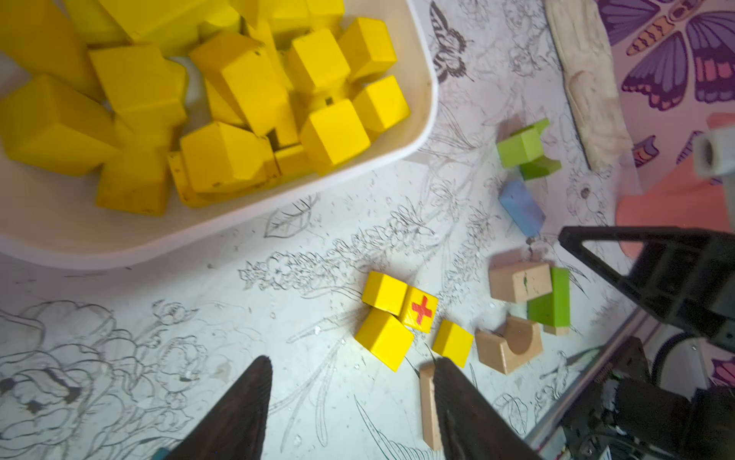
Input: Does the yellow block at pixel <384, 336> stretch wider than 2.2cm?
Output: yes
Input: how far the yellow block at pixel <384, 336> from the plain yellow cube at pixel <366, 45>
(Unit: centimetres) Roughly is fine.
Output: 20cm
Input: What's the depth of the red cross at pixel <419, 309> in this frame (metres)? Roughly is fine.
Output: 0.21m
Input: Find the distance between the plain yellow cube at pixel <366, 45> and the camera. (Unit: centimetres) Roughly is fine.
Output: 18cm
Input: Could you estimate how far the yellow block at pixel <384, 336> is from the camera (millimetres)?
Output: 195mm
